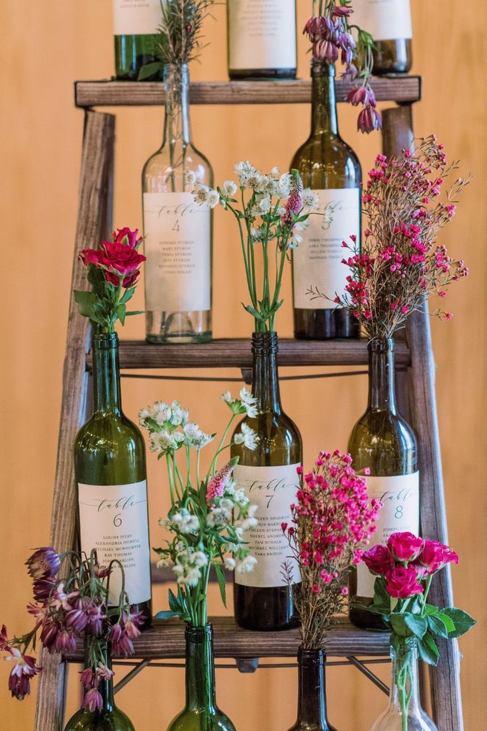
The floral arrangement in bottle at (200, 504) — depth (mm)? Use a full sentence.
The camera sees the floral arrangement in bottle at (200, 504) at a depth of 1268 millimetres.
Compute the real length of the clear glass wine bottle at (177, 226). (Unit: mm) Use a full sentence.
Along its longest axis, the clear glass wine bottle at (177, 226) measures 303 millimetres.
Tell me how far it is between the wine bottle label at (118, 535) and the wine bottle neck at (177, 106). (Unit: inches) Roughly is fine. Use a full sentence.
The actual distance between the wine bottle label at (118, 535) and the wine bottle neck at (177, 106) is close to 19 inches.
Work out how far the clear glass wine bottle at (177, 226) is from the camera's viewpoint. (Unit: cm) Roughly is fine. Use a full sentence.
Seen from the camera, the clear glass wine bottle at (177, 226) lies at a depth of 142 centimetres.
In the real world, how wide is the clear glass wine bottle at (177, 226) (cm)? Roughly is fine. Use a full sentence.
The clear glass wine bottle at (177, 226) measures 7 centimetres across.
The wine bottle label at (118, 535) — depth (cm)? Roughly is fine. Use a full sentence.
The camera sees the wine bottle label at (118, 535) at a depth of 134 centimetres.
